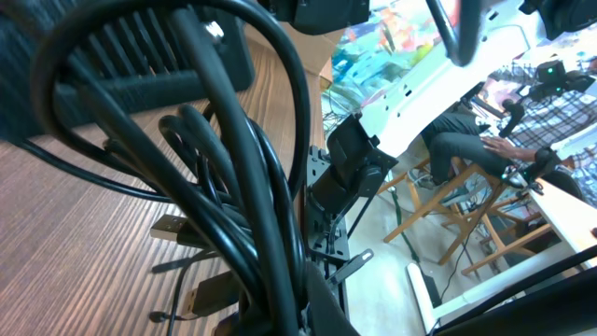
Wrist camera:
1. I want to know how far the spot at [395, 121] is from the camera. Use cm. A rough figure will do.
~35 centimetres
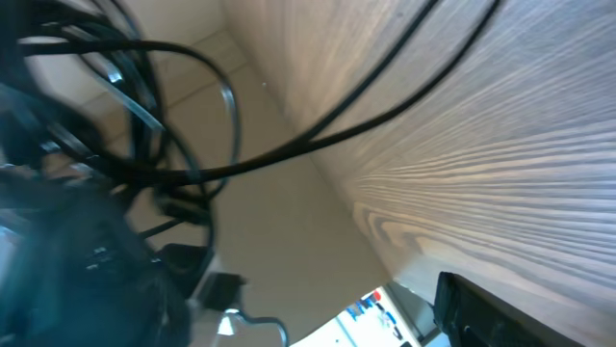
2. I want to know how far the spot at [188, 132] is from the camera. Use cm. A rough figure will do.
~78 centimetres
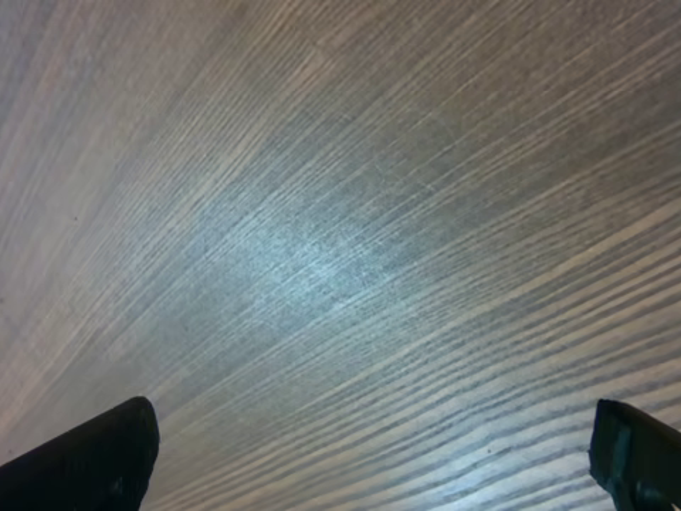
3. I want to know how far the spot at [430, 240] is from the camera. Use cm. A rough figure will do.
~19 centimetres
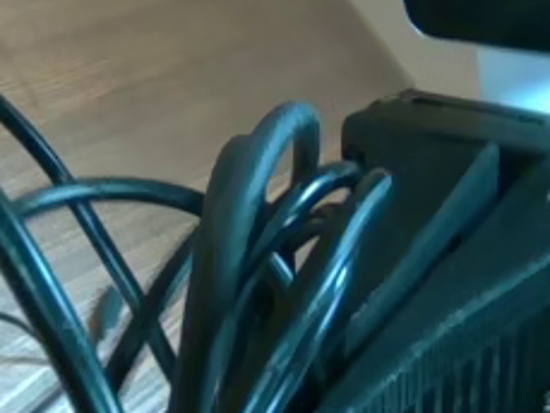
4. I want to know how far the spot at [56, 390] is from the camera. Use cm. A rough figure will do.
~37 centimetres
